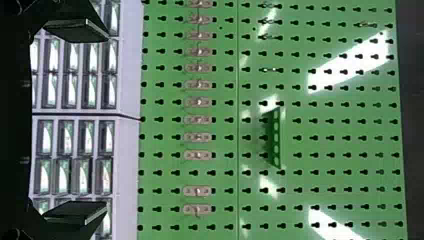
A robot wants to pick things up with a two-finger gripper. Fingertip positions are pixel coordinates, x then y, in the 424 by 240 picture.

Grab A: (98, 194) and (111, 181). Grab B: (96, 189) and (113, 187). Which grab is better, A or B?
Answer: B

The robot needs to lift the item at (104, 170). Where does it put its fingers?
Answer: [[94, 183], [115, 183]]

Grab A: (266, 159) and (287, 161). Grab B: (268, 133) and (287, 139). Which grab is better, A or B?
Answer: B

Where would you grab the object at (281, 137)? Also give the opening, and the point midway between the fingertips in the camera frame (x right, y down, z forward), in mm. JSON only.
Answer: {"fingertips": [[267, 136], [289, 131]], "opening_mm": 61, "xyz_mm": [174, 32, 577]}

